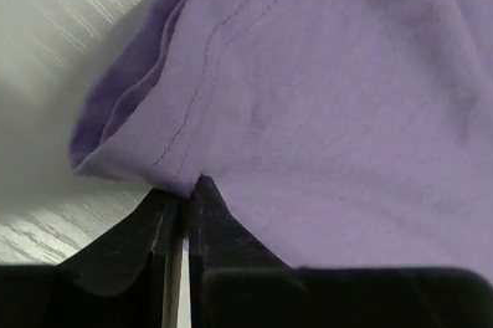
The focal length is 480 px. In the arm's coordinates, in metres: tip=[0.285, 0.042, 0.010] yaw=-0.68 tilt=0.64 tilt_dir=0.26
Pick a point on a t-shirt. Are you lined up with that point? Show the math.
T-shirt: at (369, 52)
Spot straight below the gripper: (183, 180)
Gap right in the image ≈ 0.068 m
Gap up in the image ≈ 0.034 m
Image right, in the arm's axes = (cos(yaw), sin(yaw)) = (cos(-0.68), sin(-0.68)) = (0.778, -0.629)
Image up, in the arm's axes = (-sin(yaw), cos(yaw)) = (0.629, 0.778)
Move = gap right × image right + gap up × image up = 0.068 × (0.778, -0.629) + 0.034 × (0.629, 0.778) = (0.074, -0.016) m
Target = tip + move = (0.285, 0.042) + (0.074, -0.016) = (0.359, 0.026) m
Distance to move = √(0.074² + (-0.016)²) = 0.076 m
Lined up (within 0.02 m)? 0.076 ≥ 0.02, so no
